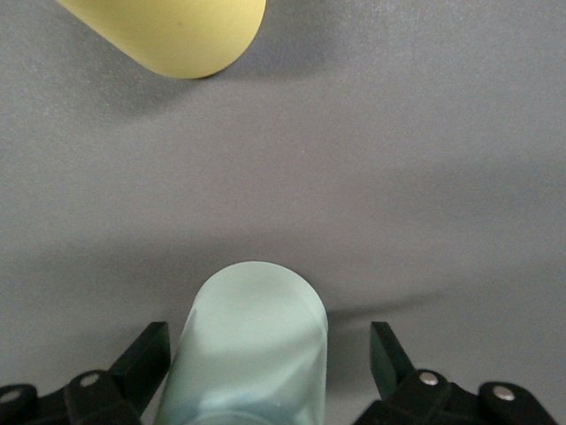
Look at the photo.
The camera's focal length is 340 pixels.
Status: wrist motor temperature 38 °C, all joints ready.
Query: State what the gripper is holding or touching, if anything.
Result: The gripper doesn't appear to be holding anything, though a pale object sits between its open fingers.
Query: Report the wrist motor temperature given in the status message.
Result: The wrist motor temperature is 38 °C.
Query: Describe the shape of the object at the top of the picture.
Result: It has a smooth, rounded end, like part of a cylinder or cup.
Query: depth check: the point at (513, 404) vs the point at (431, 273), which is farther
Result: the point at (431, 273)
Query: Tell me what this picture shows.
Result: A pale greenish cup-like object sits between two black gripper fingers on a plain grey surface, with part of a yellow rounded object at the top edge.
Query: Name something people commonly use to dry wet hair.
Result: A towel or hair dryer
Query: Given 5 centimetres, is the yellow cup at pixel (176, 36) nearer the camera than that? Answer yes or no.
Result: no
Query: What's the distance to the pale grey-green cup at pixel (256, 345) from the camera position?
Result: approx. 12.4 centimetres
